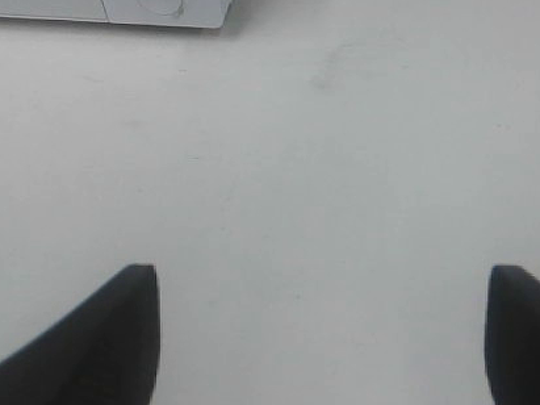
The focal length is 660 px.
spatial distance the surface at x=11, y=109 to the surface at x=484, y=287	14.1 inches
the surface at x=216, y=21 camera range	20.2 inches
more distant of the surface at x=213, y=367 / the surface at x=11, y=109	The surface at x=11, y=109
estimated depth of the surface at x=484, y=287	15.3 inches
